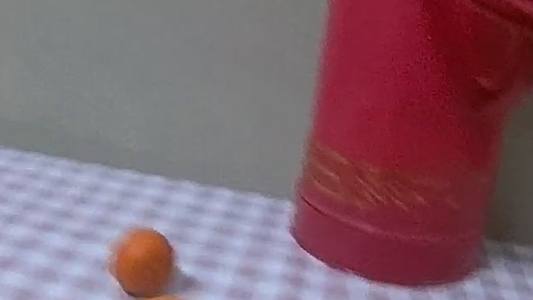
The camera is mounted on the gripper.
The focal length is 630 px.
The small orange fruit at pixel (143,255) has a depth from the camera of 0.356 meters.
From the image, the width of the small orange fruit at pixel (143,255) is estimated at 0.038 meters.
